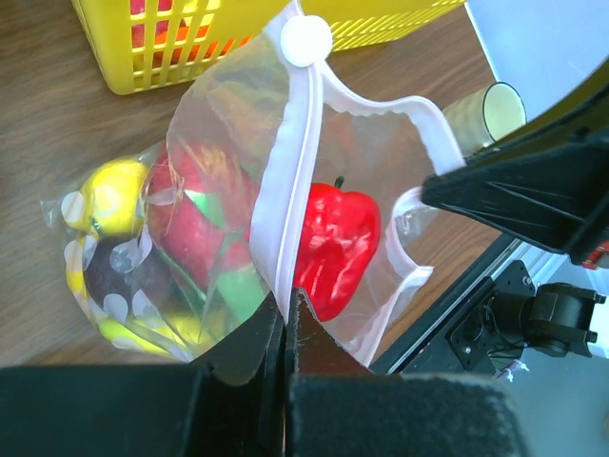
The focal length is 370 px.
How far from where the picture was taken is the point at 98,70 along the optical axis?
1.132ft

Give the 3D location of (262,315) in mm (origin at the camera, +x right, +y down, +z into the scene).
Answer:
(-15, 25, 112)

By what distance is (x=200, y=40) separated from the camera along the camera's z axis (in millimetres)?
274

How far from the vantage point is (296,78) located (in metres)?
0.14

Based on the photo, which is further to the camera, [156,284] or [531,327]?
[531,327]

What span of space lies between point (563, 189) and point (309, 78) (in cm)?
14.1

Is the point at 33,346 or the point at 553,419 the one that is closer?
the point at 33,346

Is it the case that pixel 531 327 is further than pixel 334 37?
Yes

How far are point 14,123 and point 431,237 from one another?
0.49 metres

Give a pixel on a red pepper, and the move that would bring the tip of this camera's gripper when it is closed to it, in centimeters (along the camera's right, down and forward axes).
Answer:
[333, 238], offset (2.2, -2.0, 8.3)

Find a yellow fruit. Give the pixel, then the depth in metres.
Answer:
[112,196], 0.268 metres

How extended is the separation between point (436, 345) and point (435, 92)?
0.36 m

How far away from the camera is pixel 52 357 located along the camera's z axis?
1.046 feet

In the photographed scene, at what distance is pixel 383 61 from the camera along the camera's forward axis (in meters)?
0.50

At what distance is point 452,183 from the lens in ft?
0.66

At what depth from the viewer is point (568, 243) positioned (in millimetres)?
192

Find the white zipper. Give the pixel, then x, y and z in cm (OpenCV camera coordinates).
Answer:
(290, 181), at (-0.7, -1.7, 12.6)

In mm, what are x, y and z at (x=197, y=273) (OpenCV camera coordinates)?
(-77, 29, 251)

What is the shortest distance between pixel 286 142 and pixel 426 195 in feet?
0.36

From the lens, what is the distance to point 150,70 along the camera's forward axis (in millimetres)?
303
